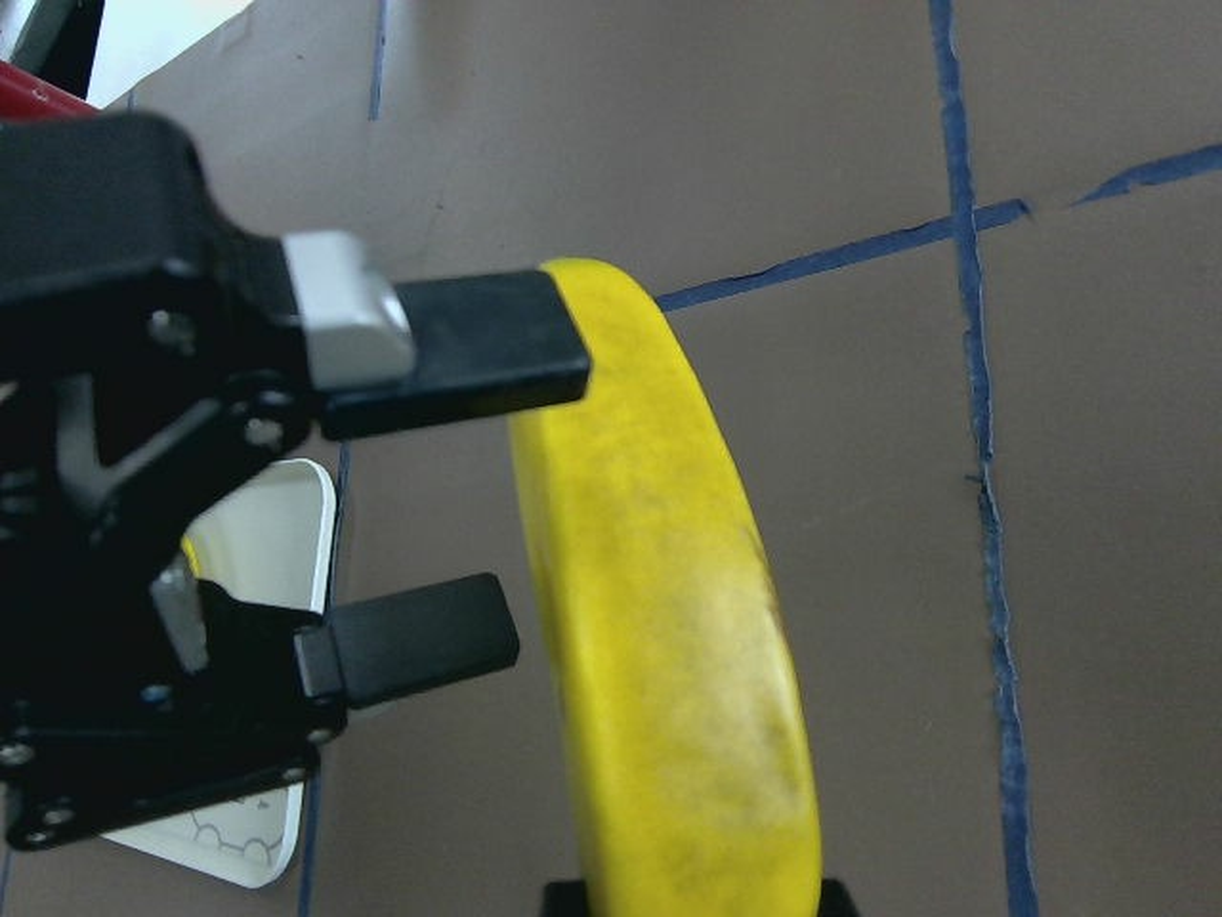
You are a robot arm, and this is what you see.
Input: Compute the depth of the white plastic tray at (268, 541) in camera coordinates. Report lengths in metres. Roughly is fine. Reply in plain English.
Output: The distance between the lens and the white plastic tray at (268, 541) is 0.61 metres.
